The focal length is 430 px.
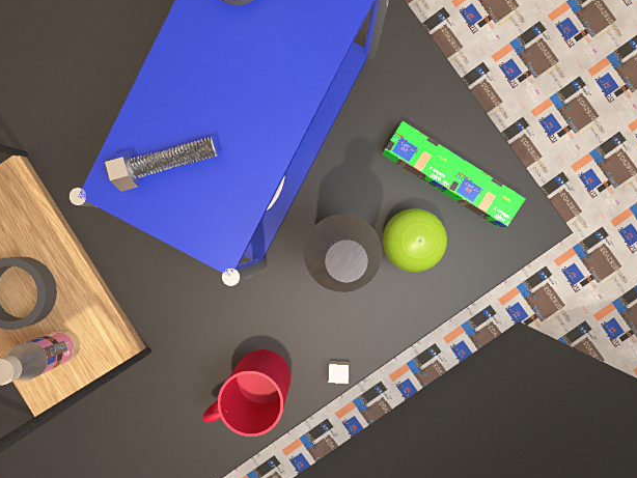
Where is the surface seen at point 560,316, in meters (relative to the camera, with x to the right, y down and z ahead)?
(0.681, 0.218, 1.213)

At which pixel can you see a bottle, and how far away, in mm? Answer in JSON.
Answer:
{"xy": [342, 253], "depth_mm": 303}

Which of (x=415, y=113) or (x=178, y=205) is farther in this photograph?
(x=415, y=113)

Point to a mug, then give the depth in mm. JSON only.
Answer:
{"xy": [253, 394], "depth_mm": 607}

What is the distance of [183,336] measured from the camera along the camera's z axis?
2.013 ft

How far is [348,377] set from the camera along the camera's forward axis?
0.590 metres

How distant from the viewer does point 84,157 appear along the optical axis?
0.614m

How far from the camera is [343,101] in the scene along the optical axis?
592 mm

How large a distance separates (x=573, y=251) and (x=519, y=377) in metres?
0.451

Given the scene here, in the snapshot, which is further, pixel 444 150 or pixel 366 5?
pixel 444 150

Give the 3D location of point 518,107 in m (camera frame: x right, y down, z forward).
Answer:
(0.557, -0.368, 1.208)

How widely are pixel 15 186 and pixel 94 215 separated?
0.114 metres

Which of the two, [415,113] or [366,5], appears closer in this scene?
[366,5]

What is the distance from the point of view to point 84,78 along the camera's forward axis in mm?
612

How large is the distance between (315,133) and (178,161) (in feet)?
0.777

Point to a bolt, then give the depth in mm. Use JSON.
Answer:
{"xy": [138, 168], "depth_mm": 407}

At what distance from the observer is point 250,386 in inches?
23.91

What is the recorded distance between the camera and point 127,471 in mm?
620

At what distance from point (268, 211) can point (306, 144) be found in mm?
106

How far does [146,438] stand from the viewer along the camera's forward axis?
618mm
